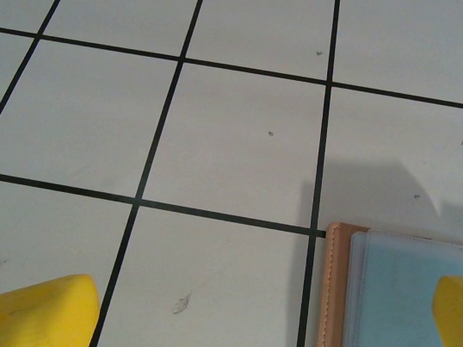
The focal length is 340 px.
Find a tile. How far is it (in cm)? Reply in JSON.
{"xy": [78, 120], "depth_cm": 20.8}
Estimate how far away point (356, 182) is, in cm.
20.0
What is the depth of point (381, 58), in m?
0.235
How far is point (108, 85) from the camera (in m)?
0.217
